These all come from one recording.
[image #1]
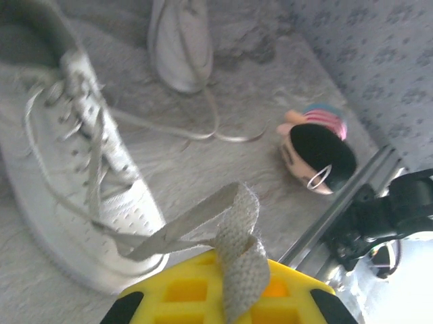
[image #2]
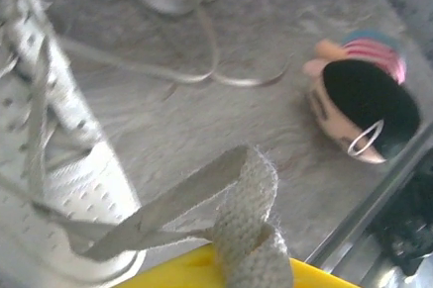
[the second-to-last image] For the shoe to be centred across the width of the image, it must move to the right.
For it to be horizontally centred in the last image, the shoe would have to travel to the right.
